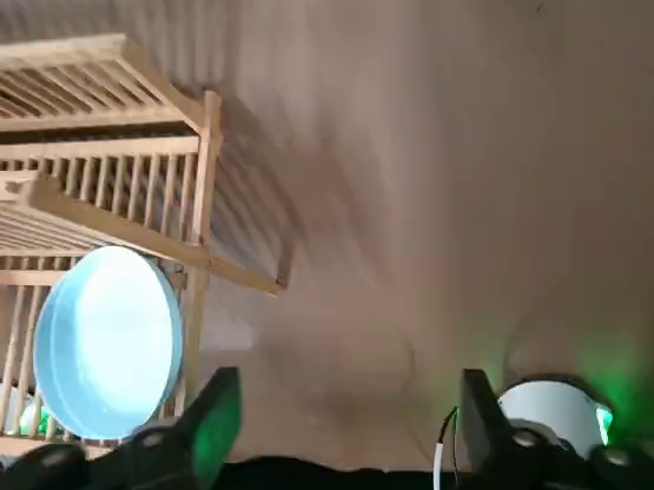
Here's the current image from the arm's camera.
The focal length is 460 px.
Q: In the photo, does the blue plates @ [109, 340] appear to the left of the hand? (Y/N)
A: Y.
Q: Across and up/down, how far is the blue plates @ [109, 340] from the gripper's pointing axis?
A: Move 0.283 meters to the left and 0.114 meters down.
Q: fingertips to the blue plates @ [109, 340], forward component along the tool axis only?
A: Around 0.320 meters to go.
